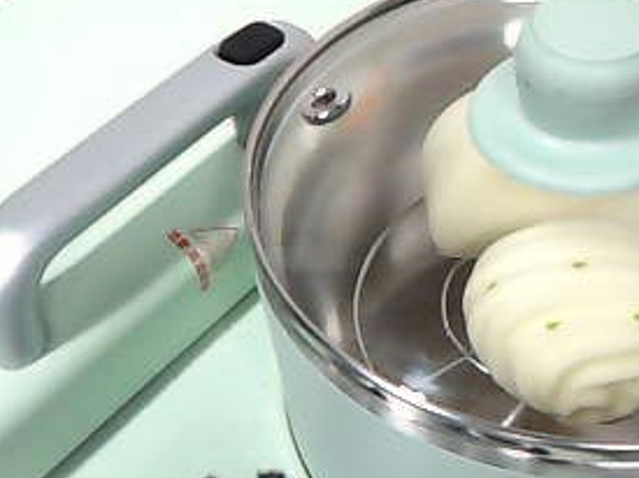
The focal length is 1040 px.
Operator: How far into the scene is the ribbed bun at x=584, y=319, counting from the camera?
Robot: 0.253 m
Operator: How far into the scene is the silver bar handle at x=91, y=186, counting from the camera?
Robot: 0.287 m
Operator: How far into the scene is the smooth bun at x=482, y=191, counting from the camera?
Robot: 0.289 m
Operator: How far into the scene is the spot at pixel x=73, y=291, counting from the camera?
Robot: 0.297 m
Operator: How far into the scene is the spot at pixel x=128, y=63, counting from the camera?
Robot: 0.381 m
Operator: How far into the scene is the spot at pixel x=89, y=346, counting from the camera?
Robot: 0.297 m
